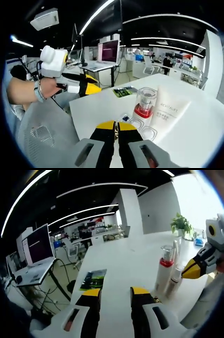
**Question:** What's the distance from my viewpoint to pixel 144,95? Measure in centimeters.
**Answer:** 12.7 cm

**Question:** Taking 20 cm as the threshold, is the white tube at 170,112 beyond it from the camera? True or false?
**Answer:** false

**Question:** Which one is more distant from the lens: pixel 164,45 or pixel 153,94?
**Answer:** pixel 164,45

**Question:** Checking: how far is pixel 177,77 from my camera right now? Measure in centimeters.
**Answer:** 166.5 cm

